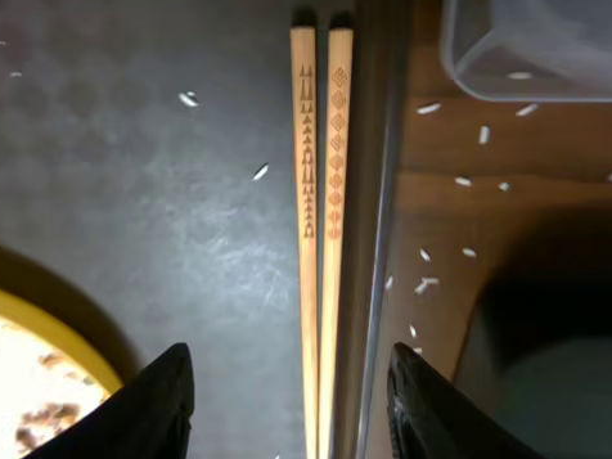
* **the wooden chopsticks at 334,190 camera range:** 15.4 centimeters.
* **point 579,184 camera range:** 15.9 centimeters.
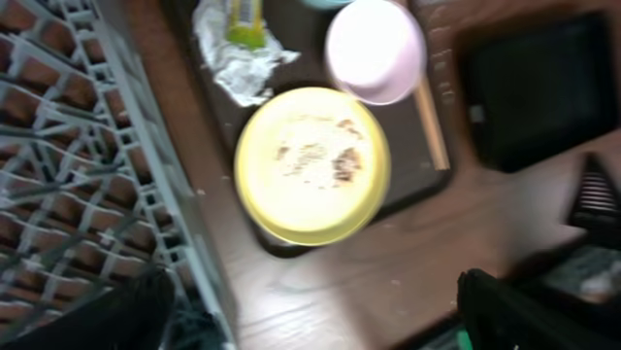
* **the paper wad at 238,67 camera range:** 33.6 centimeters.
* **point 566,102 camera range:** 50.2 centimeters.
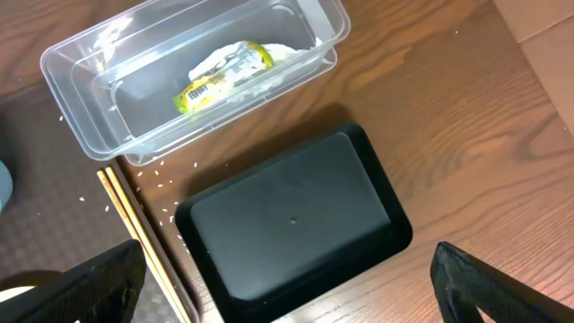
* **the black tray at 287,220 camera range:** 40.5 centimeters.
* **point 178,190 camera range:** 39.9 centimeters.
